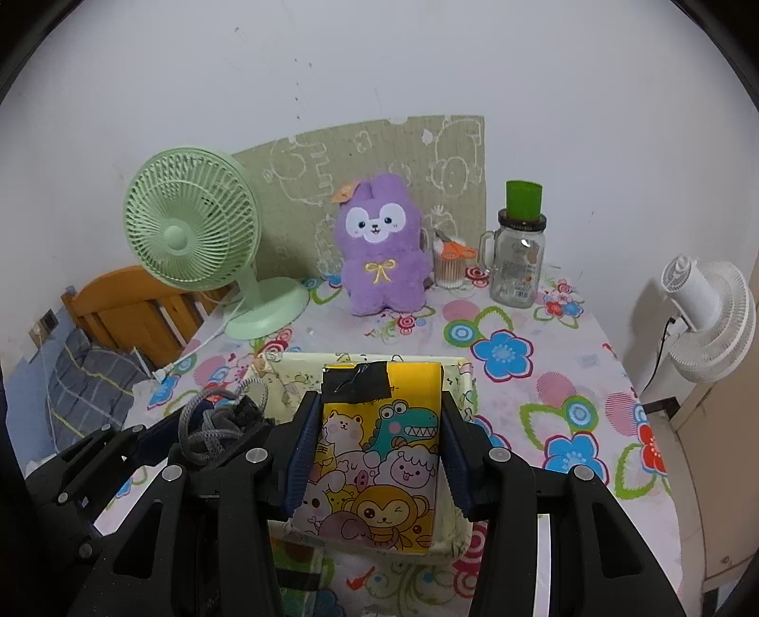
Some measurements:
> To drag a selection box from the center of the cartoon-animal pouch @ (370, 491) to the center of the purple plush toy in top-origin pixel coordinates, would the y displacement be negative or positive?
negative
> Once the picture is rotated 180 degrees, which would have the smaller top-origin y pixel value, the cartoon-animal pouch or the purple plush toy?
the cartoon-animal pouch
